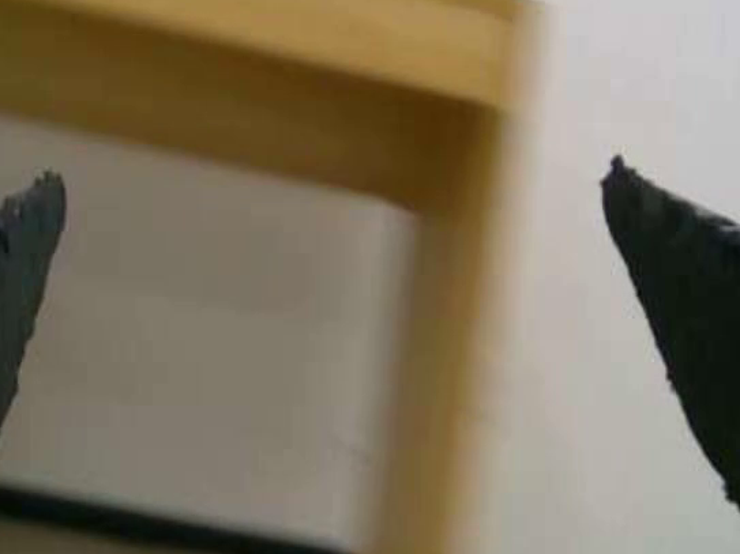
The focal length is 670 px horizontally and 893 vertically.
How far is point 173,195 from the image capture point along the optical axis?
1.185 meters

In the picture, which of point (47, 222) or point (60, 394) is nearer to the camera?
point (47, 222)

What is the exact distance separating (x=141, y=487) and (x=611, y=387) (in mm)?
930

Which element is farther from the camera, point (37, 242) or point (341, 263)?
point (341, 263)

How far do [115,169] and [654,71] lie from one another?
1034 mm

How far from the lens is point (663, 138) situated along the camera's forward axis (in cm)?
135.9

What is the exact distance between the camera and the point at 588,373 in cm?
139.3

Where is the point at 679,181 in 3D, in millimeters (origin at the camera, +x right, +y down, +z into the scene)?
(575, -139, 1323)

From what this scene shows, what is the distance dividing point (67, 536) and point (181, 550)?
207 mm

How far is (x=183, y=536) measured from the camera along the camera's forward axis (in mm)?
1245

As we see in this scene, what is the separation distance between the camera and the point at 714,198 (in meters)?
1.363

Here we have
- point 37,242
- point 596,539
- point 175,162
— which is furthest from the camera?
point 596,539

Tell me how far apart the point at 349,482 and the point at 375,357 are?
0.191 m

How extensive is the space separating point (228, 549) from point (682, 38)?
3.734 feet

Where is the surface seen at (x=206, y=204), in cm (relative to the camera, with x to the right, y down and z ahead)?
(-30.5, -10.0, 120.2)

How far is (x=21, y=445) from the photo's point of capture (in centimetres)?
115.8

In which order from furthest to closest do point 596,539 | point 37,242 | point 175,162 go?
point 596,539 > point 175,162 > point 37,242

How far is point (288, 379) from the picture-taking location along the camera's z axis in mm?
1277

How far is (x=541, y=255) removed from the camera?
1.338 meters

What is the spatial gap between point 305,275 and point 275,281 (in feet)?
0.189

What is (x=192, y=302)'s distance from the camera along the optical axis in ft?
3.988

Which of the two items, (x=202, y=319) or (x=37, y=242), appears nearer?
(x=37, y=242)

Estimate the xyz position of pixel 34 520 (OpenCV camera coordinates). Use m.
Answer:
(-0.608, 0.333, 1.163)
